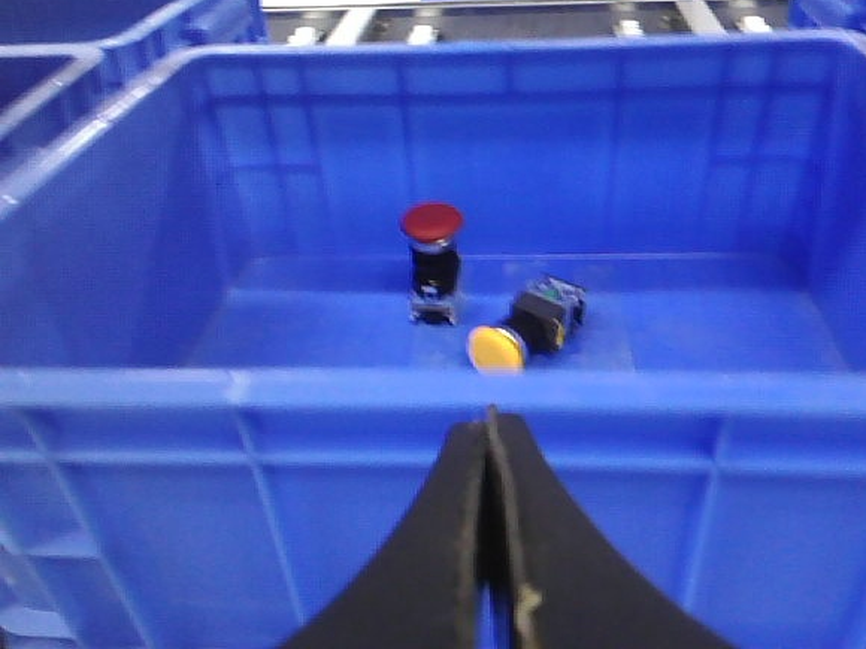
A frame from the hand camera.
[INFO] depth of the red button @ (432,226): 45.0 centimetres.
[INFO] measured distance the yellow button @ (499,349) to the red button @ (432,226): 8.6 centimetres.
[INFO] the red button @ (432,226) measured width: 3.9 centimetres.
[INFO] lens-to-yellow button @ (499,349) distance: 43.1 centimetres.
